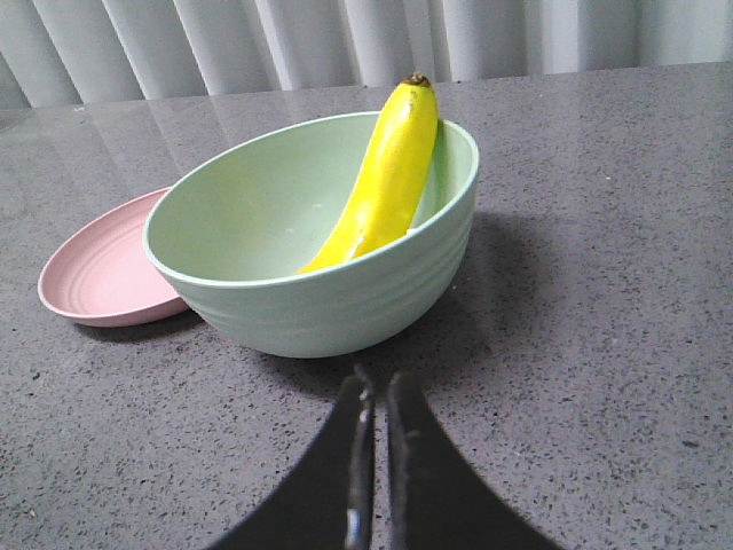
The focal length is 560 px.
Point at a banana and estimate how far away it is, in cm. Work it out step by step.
Pixel: (378, 214)
Opposite edges: (358, 172), (418, 203)
Apparent size = √((418 − 358)² + (203 − 172)²) = 68 px
Physical size ≈ 4.4 cm
Depth = focal length × physical size / apparent size = 560 × 4.4 / 68 = 36.2 cm
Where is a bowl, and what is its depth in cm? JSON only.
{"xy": [230, 235], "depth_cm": 39.6}
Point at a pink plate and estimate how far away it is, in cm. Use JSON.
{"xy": [100, 281], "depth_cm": 47.3}
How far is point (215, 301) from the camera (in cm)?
27.1
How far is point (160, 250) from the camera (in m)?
0.32
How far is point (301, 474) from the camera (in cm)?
7.8
